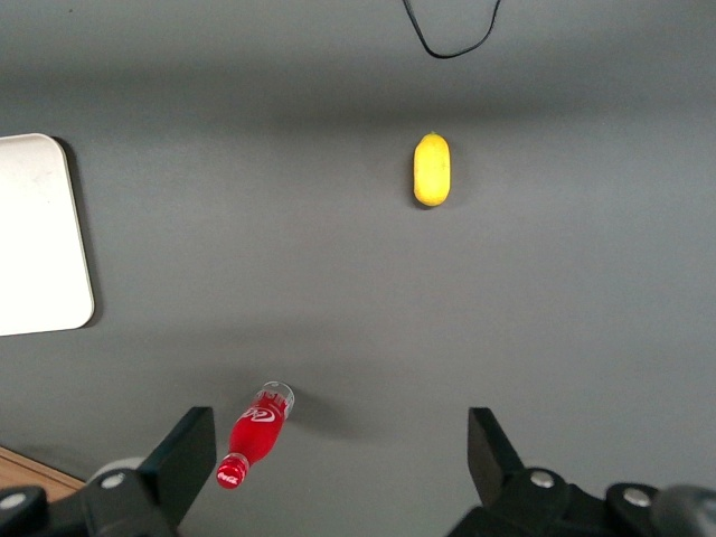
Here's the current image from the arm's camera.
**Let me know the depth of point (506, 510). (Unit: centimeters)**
9.3

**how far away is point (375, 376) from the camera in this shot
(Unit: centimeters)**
60.0

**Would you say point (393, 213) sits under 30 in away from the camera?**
Yes

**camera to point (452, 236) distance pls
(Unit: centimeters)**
56.8

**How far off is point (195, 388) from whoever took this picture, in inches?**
24.2

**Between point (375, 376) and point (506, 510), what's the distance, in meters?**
0.517

